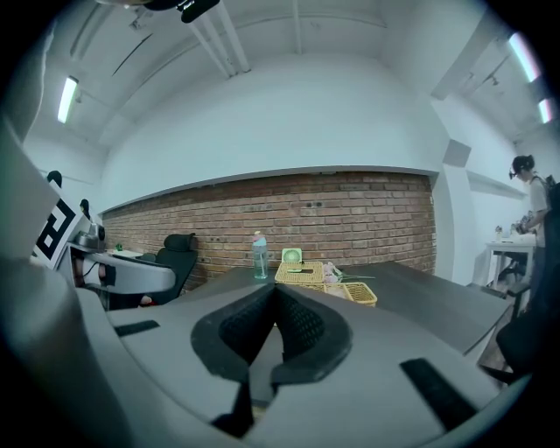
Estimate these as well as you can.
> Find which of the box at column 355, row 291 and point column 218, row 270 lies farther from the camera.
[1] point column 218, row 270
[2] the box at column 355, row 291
[1]
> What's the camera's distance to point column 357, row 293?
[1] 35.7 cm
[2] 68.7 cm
[1]
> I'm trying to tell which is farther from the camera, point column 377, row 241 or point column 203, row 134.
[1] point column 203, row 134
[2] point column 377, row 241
[1]
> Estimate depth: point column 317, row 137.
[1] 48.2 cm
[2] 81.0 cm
[2]
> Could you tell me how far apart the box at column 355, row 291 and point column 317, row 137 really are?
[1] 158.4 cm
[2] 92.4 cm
[2]
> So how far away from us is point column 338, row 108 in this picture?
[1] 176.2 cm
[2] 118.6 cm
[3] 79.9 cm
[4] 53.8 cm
[3]
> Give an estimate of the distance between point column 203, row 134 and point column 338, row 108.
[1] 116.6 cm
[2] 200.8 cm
[1]
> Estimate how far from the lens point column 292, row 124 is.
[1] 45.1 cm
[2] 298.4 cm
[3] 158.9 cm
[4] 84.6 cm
[4]
